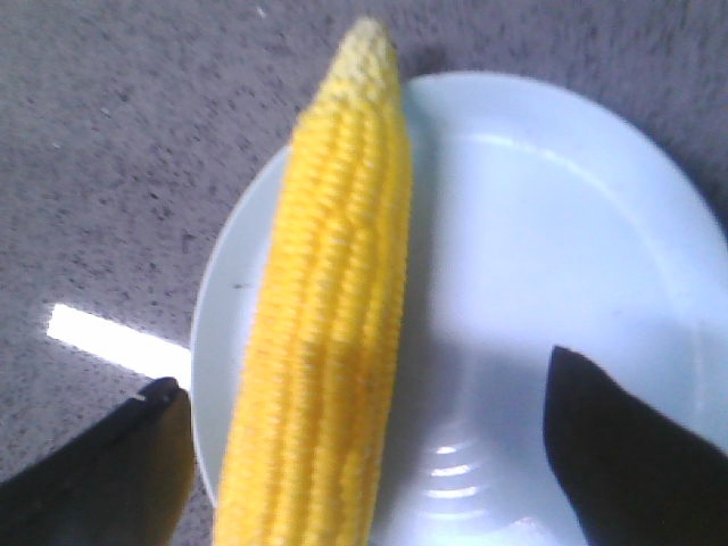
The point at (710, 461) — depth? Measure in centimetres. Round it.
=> 8 cm
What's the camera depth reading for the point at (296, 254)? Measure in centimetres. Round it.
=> 17 cm
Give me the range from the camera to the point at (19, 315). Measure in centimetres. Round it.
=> 30 cm
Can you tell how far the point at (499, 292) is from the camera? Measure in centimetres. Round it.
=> 19 cm
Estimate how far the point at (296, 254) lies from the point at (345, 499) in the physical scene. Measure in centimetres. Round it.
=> 7 cm
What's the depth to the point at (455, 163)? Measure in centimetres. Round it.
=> 20 cm
